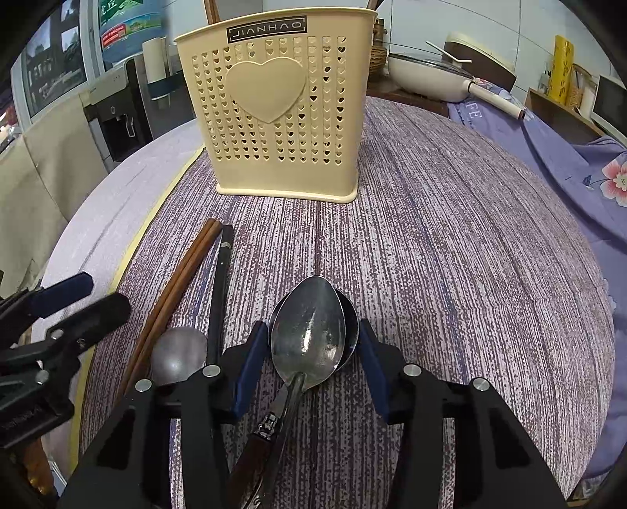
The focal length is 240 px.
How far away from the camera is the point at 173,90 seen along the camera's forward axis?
1.807 feet

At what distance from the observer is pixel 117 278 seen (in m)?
0.153

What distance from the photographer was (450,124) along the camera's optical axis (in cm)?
37.3

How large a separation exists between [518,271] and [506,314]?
52mm

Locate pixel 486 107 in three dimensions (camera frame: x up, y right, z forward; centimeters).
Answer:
(44.4, 49.1, 43.9)

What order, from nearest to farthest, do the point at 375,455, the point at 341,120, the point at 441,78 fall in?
1. the point at 375,455
2. the point at 341,120
3. the point at 441,78

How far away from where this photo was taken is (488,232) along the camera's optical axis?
174 millimetres

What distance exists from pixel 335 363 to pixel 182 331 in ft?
0.303

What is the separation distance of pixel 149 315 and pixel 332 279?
0.128m

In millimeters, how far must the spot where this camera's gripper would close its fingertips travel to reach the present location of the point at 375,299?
41

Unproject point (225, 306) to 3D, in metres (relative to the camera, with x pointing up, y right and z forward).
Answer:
(-0.026, -0.054, 0.139)

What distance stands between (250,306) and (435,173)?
0.777 ft

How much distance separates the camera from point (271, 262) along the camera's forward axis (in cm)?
16.0

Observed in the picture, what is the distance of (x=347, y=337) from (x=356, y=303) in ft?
0.104

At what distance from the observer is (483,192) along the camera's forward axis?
0.712 feet

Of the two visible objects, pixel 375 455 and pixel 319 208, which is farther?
pixel 319 208

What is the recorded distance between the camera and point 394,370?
0.079 metres

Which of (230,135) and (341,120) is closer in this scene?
(341,120)

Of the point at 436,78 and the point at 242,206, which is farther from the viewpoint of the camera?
the point at 436,78

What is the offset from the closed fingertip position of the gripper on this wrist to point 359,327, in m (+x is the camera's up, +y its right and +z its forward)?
(0.005, 0.022, -0.015)

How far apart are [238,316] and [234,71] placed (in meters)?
0.163

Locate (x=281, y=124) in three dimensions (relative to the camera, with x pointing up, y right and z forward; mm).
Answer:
(100, -23, 151)

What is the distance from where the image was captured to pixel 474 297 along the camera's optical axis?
13.6 centimetres

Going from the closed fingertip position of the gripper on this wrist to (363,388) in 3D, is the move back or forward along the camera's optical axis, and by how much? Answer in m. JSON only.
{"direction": "back", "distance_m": 0.021}

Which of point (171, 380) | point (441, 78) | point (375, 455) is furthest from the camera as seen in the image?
point (441, 78)

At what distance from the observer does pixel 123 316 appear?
0.095 m

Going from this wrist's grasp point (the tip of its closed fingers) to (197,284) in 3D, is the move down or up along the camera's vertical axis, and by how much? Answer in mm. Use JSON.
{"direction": "up", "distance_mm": 23}
